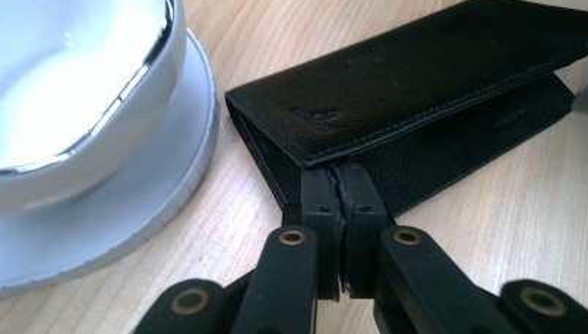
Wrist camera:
(1) So how far away from us is the dish at pixel 76,87 in this picture, in centimeters?
Solution: Approximately 15.8 centimetres
(2) From the camera's viewpoint, is the spot at pixel 9,277 closer in than the spot at pixel 461,252?
Solution: Yes
(3) What depth does the camera see the spot at pixel 186,220 at, in centimeters?
Solution: Approximately 15.4 centimetres
(4) Range to the spot at pixel 101,76, in centimeters?
Solution: Approximately 16.1 centimetres
(5) Would you say the spot at pixel 325,156 sits under 22 centimetres away from the camera?
Solution: Yes
(6) Checking: how far is the spot at pixel 237,37 from my camera right now, in centimeters?
Solution: Approximately 19.9 centimetres
(7) the camera and the spot at pixel 574,100 more than 30 centimetres apart?
Solution: No
